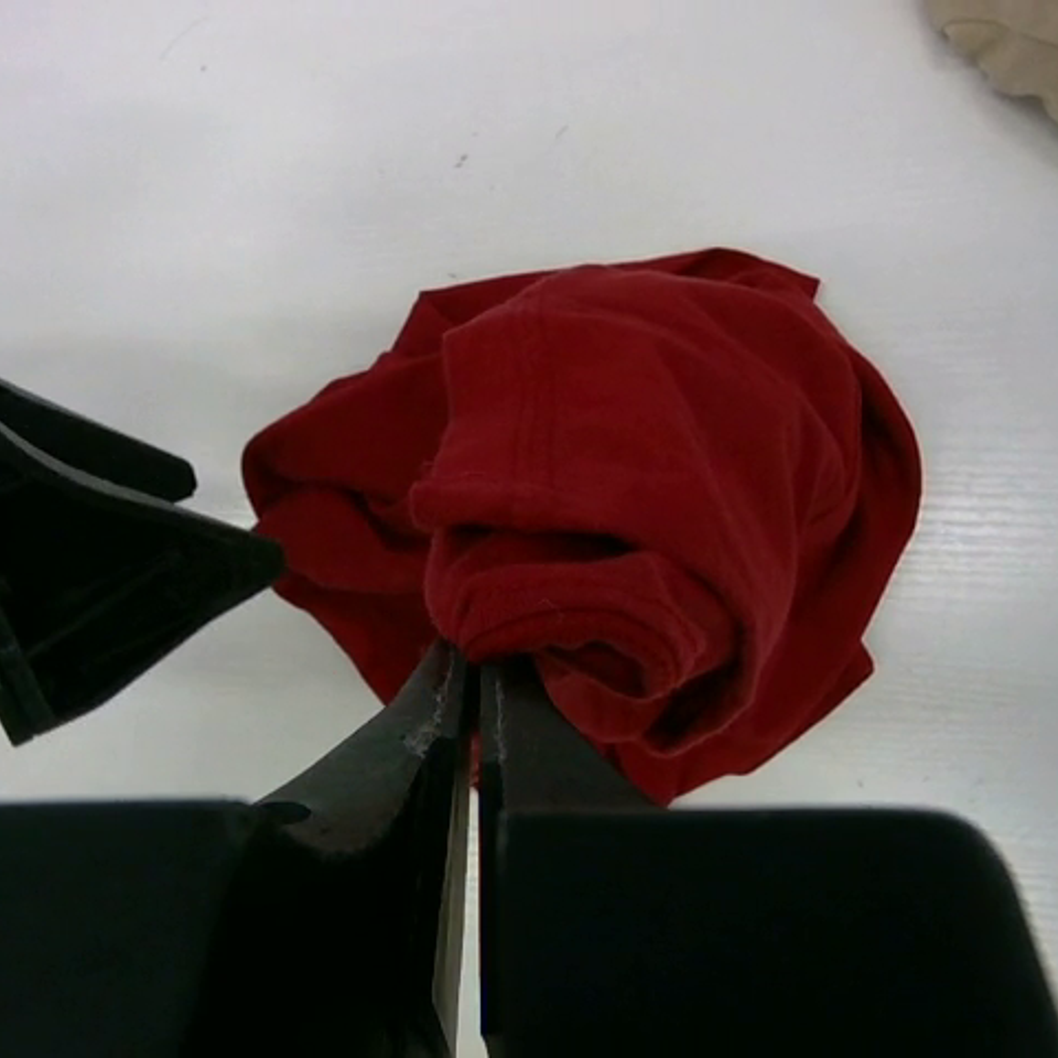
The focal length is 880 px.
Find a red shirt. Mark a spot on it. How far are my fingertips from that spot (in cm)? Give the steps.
Where the fingertips would meet: at (482, 648), depth ≈ 14.9 cm
Red shirt: at (651, 474), depth ≈ 14.3 cm
Forward = object depth − fingertip depth = 14.3 − 14.9 = -0.6 cm
Right of the fingertips ≈ 2.8 cm
Down from the fingertips ≈ -2.9 cm
Distance = √(forward² + right² + down²) = √((-0.6)² + 2.8² + (-2.9)²) = 4.1 cm
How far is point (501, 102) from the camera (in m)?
0.370
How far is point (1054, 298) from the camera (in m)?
0.314
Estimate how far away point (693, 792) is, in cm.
33.5
